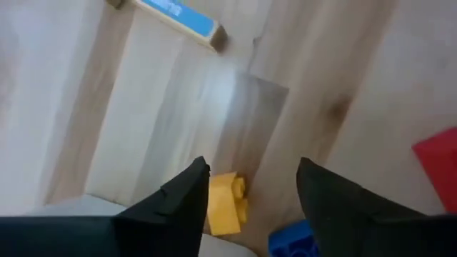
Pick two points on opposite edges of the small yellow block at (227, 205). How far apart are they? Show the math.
True size ≈ 4.0 cm
Edges: (227, 173), (227, 233)
Apparent size = 233 − 173 = 60 px
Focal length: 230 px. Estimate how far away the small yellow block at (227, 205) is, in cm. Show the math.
Distance from the camera = focal length × true size / apparent size = 230 × 4.0 / 60 = 15.3 cm
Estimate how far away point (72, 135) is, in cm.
19.3
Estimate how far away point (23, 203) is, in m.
0.205
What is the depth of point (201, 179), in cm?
8.7
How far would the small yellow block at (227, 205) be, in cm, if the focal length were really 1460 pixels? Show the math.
Distance from the camera = focal length × true size / apparent size = 1460 × 4.0 / 60 = 97.3 cm
